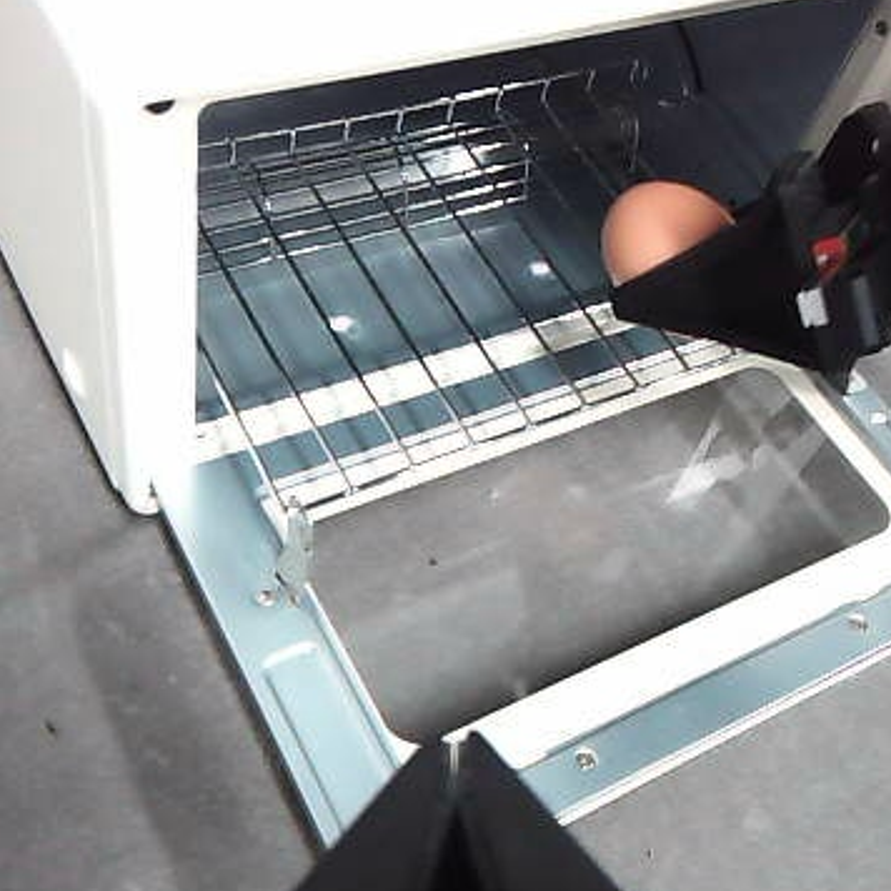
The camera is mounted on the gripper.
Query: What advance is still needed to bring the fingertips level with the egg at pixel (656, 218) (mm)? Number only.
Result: 323
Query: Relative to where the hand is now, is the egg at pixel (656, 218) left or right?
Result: right
